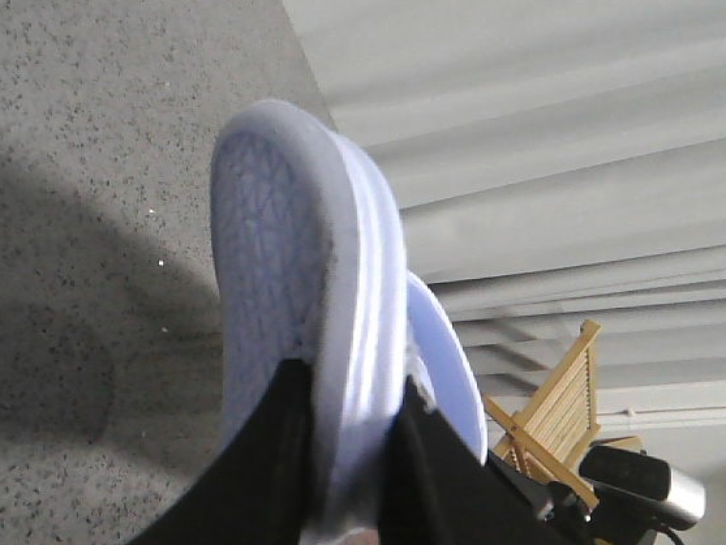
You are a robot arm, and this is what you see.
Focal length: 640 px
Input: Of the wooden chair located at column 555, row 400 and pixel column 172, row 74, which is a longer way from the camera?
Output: The wooden chair located at column 555, row 400
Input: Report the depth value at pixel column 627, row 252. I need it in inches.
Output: Approximately 36.4 inches
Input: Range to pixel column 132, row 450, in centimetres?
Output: Approximately 30.3 centimetres
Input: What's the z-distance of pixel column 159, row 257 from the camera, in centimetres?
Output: Approximately 33.7 centimetres
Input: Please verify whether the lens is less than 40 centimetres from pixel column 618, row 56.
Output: No
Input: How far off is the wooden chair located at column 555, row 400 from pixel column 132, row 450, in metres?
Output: Approximately 0.829 metres
